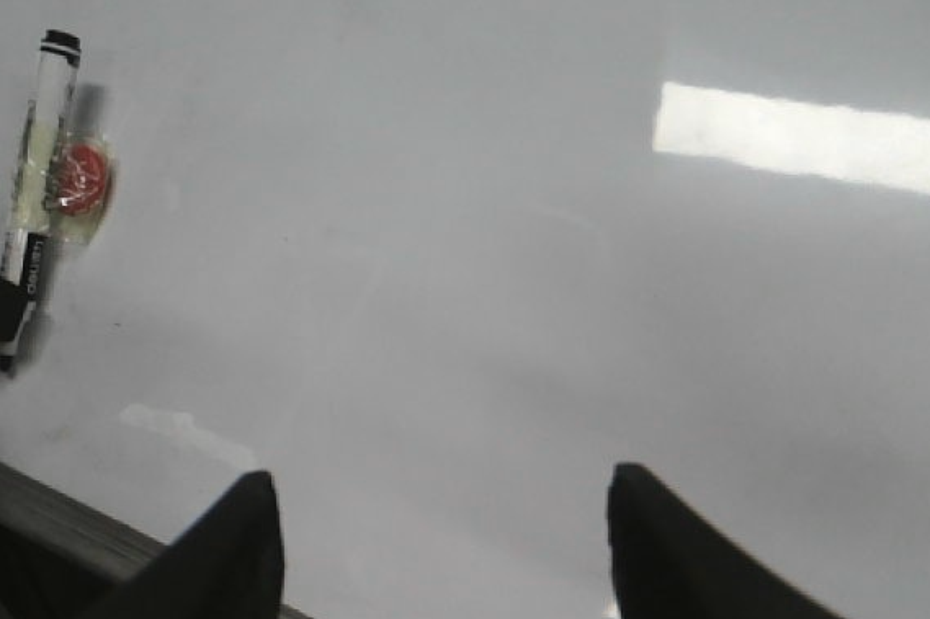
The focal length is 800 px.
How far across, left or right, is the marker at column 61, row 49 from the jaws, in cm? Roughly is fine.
Left 15 cm.
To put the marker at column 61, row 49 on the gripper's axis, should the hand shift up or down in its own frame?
Up.
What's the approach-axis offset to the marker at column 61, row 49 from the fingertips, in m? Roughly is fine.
0.24 m.
